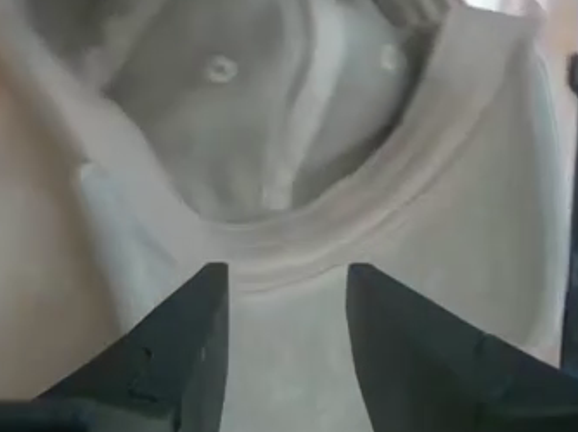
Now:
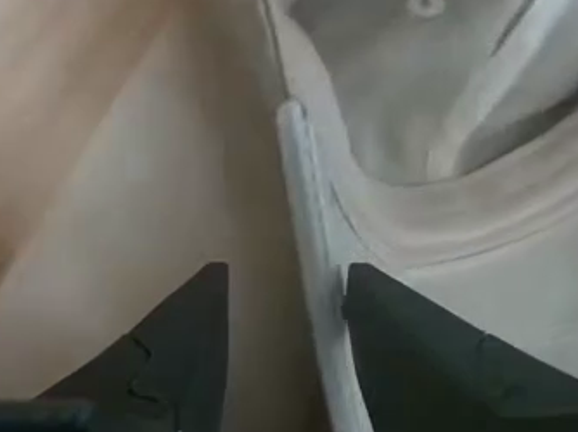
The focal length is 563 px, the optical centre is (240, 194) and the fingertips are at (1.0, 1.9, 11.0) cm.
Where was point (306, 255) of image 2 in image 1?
[113, 302]
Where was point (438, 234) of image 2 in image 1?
[279, 260]
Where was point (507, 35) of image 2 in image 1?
[298, 89]
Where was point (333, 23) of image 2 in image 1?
[144, 94]
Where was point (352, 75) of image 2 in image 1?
[168, 135]
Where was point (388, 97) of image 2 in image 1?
[208, 150]
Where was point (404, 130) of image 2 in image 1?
[230, 176]
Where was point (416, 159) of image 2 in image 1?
[248, 199]
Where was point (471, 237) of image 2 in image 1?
[309, 261]
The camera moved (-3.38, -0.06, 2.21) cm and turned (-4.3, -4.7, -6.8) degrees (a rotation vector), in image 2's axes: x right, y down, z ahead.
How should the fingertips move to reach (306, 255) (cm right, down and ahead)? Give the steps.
Match in image 1: (113, 302)
Lens distortion: small
Corrected for the turn = (113, 302) rotated by (4.3, 4.7, 6.8) degrees = (153, 245)
Shift in x = 153 - 306 = -153 px
Pixels from centre = 153 - 240 = -87 px
Depth = (focal length × move right - pixels from centre × move ahead) / shift = (563 × (-3.38) - (-87) × 2.21) / (-153) = (-1902.94 - (-192.27)) / (-153) = -1710.67 / (-153) = 11.2 cm
Right of the camera = (x - centre x) × depth / focal length = (306 - 240) × 11.2 / 563 = 1.3 cm
Down from the camera = (y - centre y) × depth / focal length = (255 - 194) × 11.2 / 563 = 1.2 cm
From the fingertips = (right, down, depth) - fingertips = (1.3, 1.2, 11.2) - (1.0, 1.9, 11.0) = (0.3, -0.7, 0.2) cm
Between the fingers? yes
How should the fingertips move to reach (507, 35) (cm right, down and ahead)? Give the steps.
Match in image 1: (298, 89)
Lens distortion: small
Corrected for the turn = (298, 89) rotated by (4.3, 4.7, 6.8) degrees = (361, 54)
Shift in x = 361 - 507 = -146 px
Pixels from centre = 361 - 240 = 121 px
Depth = (focal length × move right - pixels from centre × move ahead) / shift = (563 × (-3.38) - 121 × 2.21) / (-146) = (-1902.94 - 267.41) / (-146) = -2170.35 / (-146) = 14.9 cm
Right of the camera = (x - centre x) × depth / focal length = (507 - 240) × 14.9 / 563 = 7.1 cm
Down from the camera = (y - centre y) × depth / focal length = (35 - 194) × 14.9 / 563 = -4.2 cm
From the fingertips = (right, down, depth) - fingertips = (7.1, -4.2, 14.9) - (1.0, 1.9, 11.0) = (6.1, -6.1, 3.9) cm
Between the fingers? no
